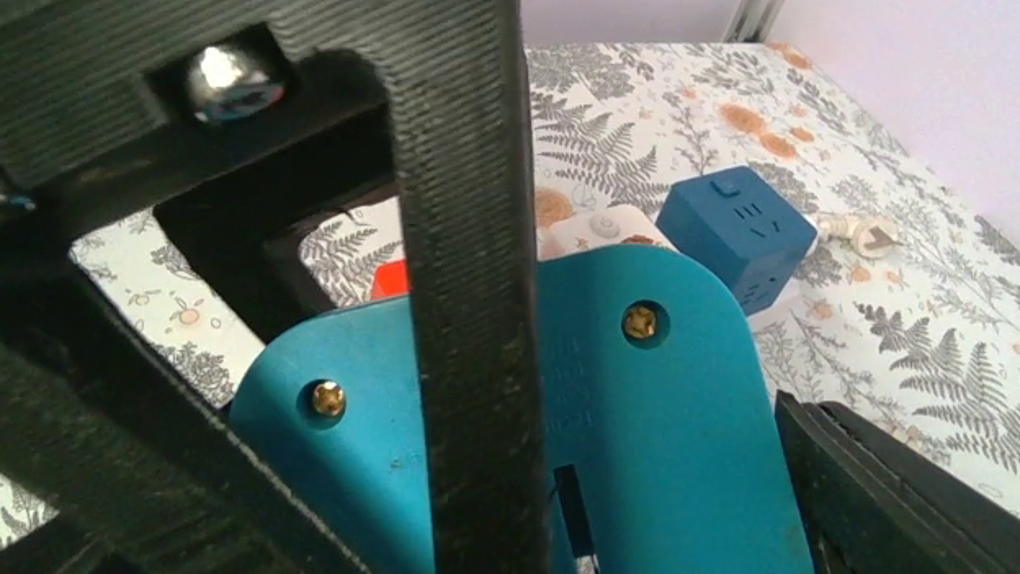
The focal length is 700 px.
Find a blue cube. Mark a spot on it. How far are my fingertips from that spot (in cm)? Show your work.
Where the fingertips would meet: pixel (530, 447), depth ≈ 9.5 cm
Blue cube: pixel (731, 224), depth ≈ 35.5 cm
Forward = object depth - fingertip depth = 35.5 - 9.5 = 26.0 cm
Right of the fingertips ≈ 10.7 cm
Down from the fingertips ≈ -2.0 cm
Distance = √(forward² + right² + down²) = √(26.0² + 10.7² + (-2.0)²) = 28.2 cm
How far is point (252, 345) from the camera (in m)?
0.348
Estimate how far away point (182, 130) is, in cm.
5.5
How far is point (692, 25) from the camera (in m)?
0.766
